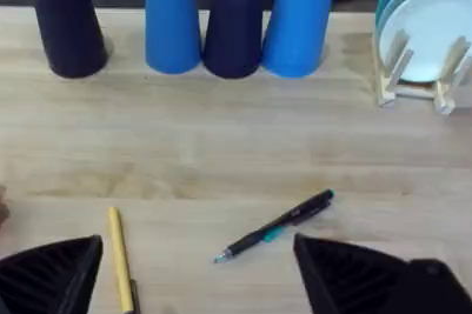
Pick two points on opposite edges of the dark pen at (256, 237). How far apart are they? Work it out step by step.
True size ≈ 14.0 cm
Edge pixels: (215, 261), (333, 195)
Size in the image = √((333 − 215)² + (261 − 195)²) = 135 px
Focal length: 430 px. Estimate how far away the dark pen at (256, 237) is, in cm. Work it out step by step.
Depth = focal length × true size / size in the image = 430 × 14.0 / 135 = 44.6 cm
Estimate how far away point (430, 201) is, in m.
0.45
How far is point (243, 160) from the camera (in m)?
0.47
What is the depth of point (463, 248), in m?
0.42
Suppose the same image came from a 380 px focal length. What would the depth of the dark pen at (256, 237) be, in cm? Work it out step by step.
Depth = focal length × true size / size in the image = 380 × 14.0 / 135 = 39.4 cm
